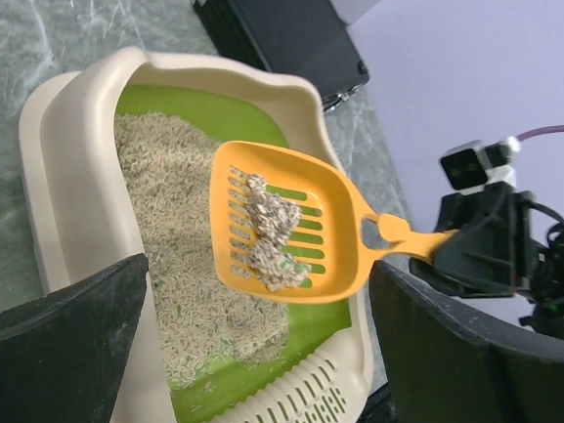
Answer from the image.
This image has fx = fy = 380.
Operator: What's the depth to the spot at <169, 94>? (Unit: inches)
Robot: The depth is 14.1 inches.
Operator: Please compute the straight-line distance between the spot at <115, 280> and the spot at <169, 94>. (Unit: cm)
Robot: Around 27.9 centimeters, point to point.
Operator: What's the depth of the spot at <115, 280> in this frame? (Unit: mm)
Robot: Roughly 119 millimeters.
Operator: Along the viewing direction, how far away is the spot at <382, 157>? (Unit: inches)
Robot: Depth: 31.0 inches.
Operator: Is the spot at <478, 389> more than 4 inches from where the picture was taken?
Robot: No
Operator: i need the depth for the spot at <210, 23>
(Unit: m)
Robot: Approximately 0.524 meters.
